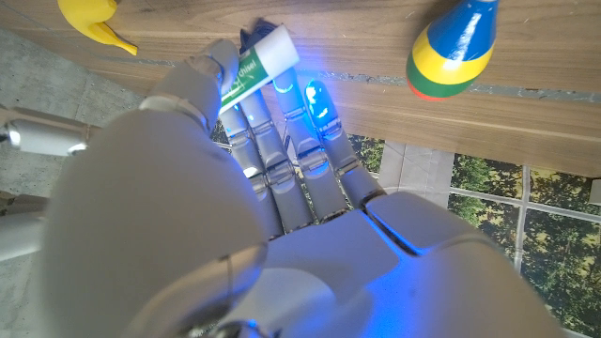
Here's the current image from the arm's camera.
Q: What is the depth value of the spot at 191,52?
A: 36cm
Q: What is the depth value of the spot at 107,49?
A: 47cm
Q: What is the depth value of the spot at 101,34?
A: 34cm
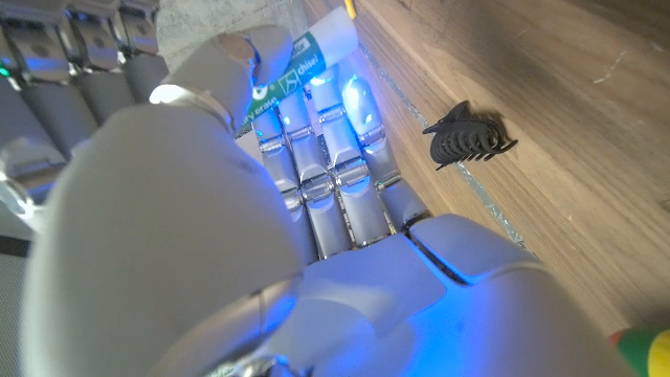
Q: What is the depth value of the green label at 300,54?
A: 12cm
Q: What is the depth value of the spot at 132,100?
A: 11cm
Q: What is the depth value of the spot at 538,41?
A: 16cm
